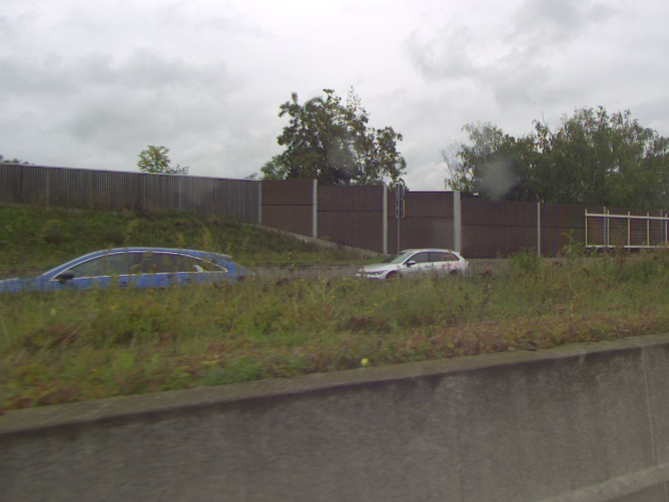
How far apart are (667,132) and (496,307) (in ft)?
186

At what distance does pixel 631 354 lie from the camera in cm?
284

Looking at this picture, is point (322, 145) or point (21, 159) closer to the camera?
point (21, 159)

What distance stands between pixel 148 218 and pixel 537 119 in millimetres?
42039

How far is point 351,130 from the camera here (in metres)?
38.8

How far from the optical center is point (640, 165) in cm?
5315

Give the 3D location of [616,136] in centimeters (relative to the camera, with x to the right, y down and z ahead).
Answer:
(3077, -1197, 5816)

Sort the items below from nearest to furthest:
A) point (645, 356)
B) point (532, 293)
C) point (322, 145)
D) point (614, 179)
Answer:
point (645, 356) < point (532, 293) < point (322, 145) < point (614, 179)

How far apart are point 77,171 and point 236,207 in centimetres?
791

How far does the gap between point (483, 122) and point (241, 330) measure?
65.9 meters

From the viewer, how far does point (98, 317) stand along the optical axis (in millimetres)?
3654

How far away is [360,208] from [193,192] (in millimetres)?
9068

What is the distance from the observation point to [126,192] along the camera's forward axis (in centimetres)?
2951

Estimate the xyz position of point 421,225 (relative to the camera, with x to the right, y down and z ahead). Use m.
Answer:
(4.81, -1.34, 30.39)

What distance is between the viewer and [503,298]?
5.69 meters

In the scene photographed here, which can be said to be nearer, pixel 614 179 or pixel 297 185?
pixel 297 185

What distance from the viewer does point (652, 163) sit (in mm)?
49457

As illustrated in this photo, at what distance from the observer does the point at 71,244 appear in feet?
80.7

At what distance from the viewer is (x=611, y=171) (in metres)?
58.8

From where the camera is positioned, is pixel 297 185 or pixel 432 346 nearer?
pixel 432 346

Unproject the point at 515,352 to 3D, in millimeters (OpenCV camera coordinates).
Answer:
(869, 465, 2623)

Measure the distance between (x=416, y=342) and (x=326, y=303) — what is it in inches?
82.5

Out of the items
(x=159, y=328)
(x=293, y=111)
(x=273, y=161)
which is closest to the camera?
(x=159, y=328)
